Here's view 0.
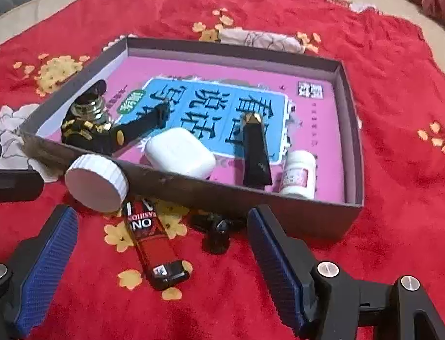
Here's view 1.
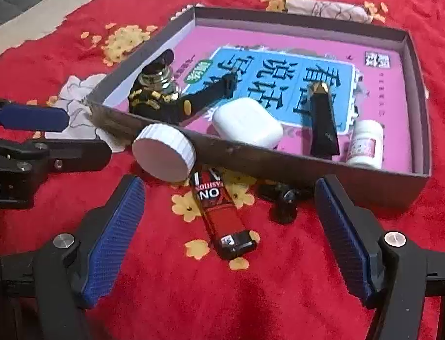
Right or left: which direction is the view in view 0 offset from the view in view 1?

right

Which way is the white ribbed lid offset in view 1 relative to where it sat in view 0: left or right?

right

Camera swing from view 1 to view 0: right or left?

right

